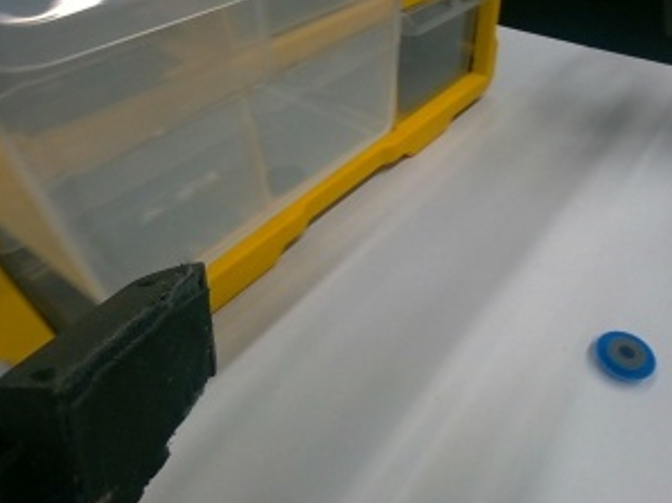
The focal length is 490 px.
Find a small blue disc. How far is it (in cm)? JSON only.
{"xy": [625, 355], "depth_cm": 24.9}
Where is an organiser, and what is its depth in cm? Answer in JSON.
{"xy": [231, 86], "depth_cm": 21.9}
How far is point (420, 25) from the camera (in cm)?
32.3
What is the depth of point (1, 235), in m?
0.169
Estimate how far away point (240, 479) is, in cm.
20.8
